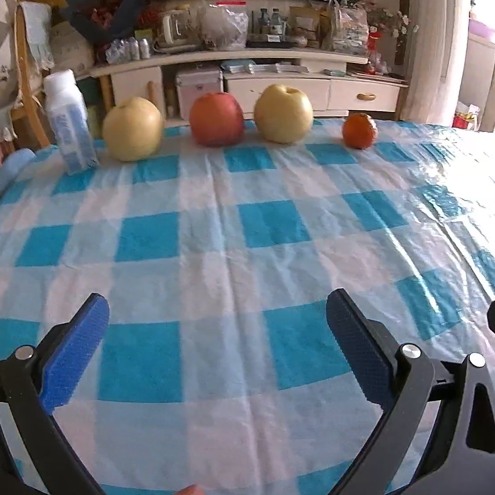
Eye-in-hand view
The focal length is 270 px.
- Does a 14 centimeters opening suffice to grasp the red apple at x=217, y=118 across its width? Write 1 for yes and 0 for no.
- 1
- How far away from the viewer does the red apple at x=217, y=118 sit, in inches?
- approx. 12.5 inches
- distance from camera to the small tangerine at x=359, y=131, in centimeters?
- approx. 31.8 centimeters
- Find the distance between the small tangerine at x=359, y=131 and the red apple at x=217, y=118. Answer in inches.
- approx. 7.6 inches
